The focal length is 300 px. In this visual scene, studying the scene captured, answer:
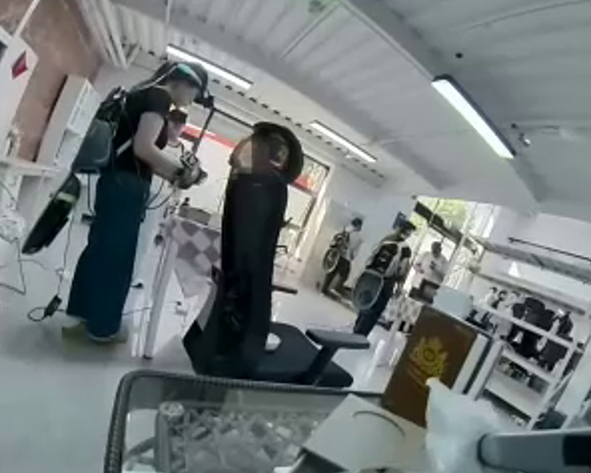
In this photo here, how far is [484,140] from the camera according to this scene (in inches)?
125.34

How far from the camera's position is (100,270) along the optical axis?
5.316ft

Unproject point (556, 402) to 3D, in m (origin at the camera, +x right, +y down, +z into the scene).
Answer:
(2.801, 1.687, 2.121)

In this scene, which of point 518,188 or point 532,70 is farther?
point 518,188

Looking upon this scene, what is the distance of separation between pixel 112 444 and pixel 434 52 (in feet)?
10.397

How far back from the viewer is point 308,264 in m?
5.260

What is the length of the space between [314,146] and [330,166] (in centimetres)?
49.0

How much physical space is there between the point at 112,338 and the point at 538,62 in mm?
3487

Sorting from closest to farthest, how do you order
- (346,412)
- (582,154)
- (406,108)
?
(346,412) < (582,154) < (406,108)

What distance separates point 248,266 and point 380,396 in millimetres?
543

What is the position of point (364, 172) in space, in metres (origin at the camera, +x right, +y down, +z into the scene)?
(1.149, -1.136, 5.268)

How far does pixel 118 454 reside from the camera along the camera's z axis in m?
0.238

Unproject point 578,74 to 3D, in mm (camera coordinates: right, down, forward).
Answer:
(1934, -1394, 1618)

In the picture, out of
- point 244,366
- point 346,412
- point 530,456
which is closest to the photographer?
point 530,456

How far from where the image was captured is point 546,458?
0.344ft

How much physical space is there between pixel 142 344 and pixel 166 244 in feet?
2.254

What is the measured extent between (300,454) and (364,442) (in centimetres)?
8.8

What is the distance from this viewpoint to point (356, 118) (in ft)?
14.110

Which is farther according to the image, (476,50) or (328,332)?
(476,50)

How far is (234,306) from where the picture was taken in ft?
3.159

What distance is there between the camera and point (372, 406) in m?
0.394

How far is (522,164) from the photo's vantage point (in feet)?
10.154

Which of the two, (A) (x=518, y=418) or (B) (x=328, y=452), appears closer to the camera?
(B) (x=328, y=452)
